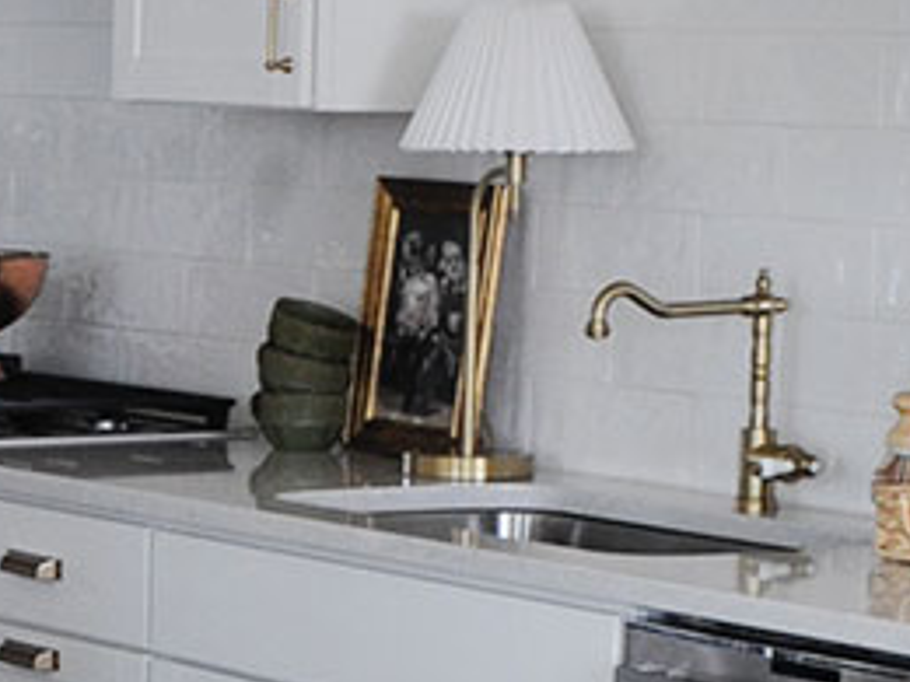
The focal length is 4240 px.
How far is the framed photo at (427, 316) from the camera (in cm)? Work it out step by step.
Edges: (439, 176), (416, 456)
Physical span ≈ 36.7 cm
Apparent span = √((439 - 416)² + (456 - 176)²) = 281 px
Distance from the camera = focal length · physical span / apparent span = 4240 · 36.7 / 281 = 553.8 cm
